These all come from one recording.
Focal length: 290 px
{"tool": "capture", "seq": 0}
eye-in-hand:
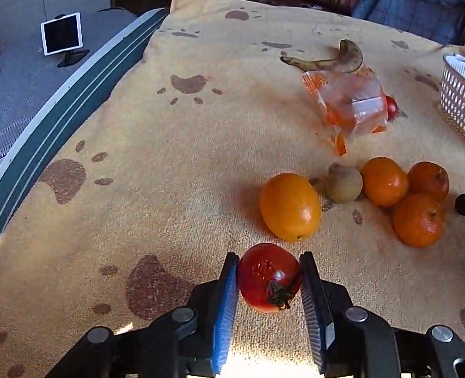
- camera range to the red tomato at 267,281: 109 millimeters
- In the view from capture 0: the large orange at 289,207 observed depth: 166 millimeters
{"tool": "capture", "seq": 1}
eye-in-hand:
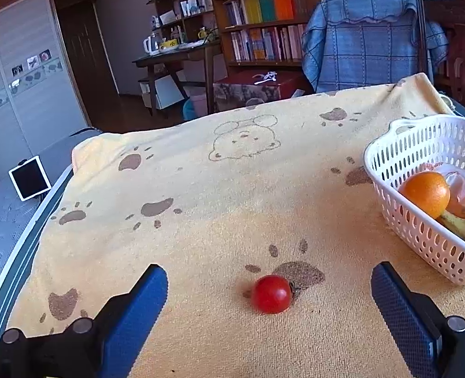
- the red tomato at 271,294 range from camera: 190 millimeters
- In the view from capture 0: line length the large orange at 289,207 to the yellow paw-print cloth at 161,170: 108 millimeters
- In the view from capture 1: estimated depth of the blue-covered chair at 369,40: 952 millimeters
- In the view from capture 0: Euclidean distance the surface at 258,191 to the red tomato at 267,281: 107 millimeters
